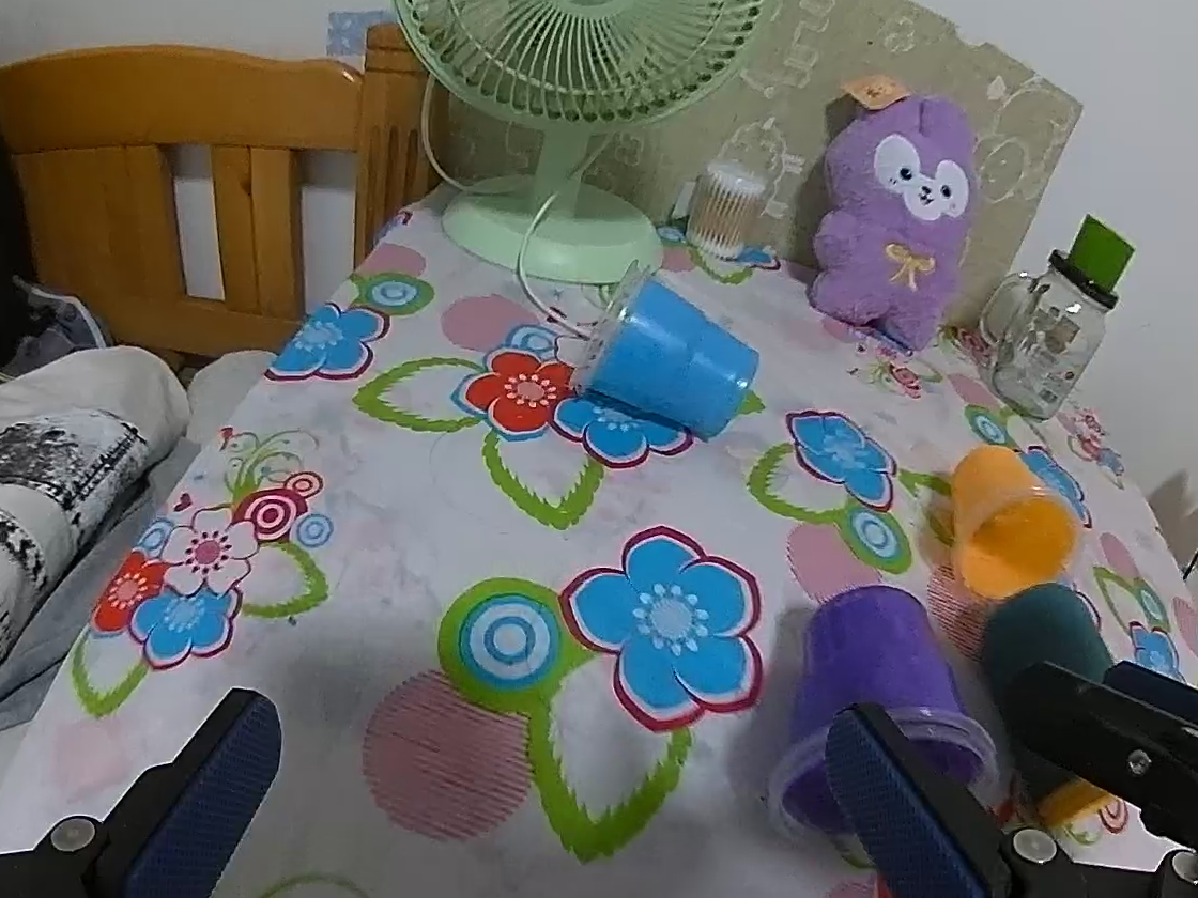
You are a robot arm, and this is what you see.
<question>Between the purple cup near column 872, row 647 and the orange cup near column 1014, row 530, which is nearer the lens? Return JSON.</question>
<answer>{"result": "purple cup"}</answer>
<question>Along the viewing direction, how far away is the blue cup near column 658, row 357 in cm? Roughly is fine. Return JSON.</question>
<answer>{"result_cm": 31}</answer>
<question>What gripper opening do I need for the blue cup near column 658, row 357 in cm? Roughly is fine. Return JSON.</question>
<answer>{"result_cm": 8}</answer>
